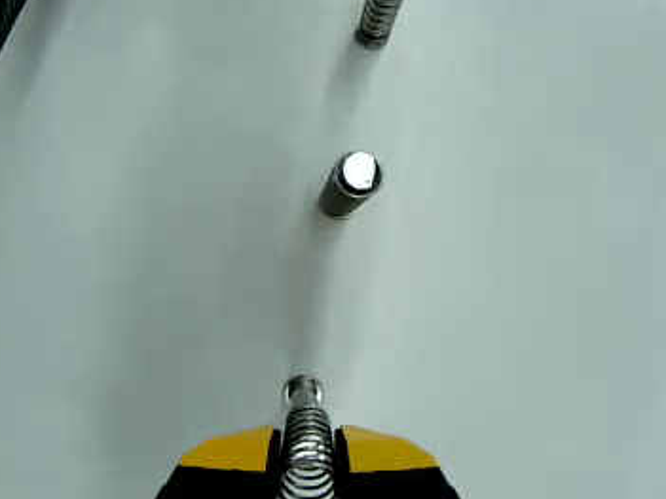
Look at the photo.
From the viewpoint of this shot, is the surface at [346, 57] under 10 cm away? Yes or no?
no
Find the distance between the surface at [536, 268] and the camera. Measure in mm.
183 mm
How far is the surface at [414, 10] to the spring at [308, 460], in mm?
208 mm
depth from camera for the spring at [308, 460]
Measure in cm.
10.3 cm
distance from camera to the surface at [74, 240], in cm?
15.9 cm
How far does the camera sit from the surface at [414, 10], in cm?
18.1 cm
